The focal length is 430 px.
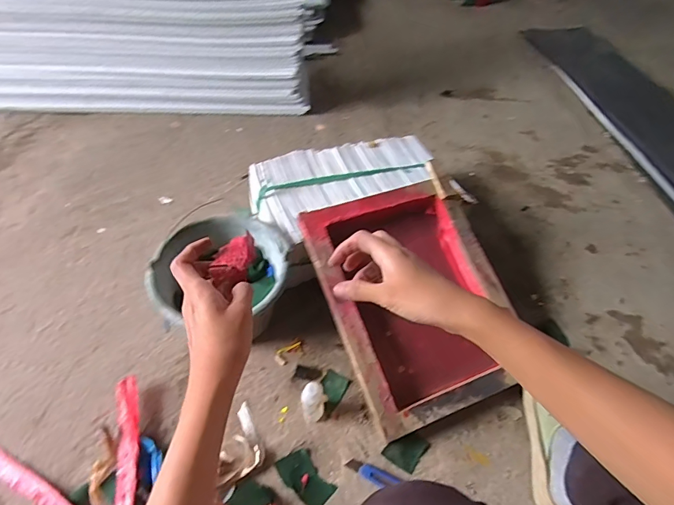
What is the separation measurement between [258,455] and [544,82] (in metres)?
1.516

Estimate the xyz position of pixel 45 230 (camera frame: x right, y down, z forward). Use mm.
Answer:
(-691, -53, 1016)

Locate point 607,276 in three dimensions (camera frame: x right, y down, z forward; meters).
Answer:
(0.630, 0.056, 0.999)

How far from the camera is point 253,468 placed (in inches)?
26.53

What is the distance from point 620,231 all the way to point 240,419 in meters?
0.955

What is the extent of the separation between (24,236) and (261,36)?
80.9cm

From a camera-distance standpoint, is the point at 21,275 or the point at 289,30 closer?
the point at 21,275

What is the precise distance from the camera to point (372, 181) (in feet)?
3.059

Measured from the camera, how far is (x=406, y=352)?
75.6 cm

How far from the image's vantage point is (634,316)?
88.1 centimetres

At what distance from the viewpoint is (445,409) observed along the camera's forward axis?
0.699 metres

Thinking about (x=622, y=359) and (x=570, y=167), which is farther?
(x=570, y=167)

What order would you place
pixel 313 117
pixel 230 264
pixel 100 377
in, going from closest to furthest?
pixel 230 264 < pixel 100 377 < pixel 313 117

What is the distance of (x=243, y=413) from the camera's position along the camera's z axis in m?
0.737

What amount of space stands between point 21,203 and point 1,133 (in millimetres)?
368

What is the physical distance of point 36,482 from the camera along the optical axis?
650mm

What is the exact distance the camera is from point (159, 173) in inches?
46.14

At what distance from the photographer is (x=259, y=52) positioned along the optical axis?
4.129 feet

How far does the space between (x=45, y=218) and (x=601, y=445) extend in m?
1.185

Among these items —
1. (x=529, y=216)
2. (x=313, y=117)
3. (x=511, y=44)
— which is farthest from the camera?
(x=511, y=44)

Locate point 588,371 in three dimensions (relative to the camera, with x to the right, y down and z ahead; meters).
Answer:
(0.170, 0.080, 0.289)

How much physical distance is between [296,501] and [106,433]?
0.320 meters

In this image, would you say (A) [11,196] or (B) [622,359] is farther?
(A) [11,196]
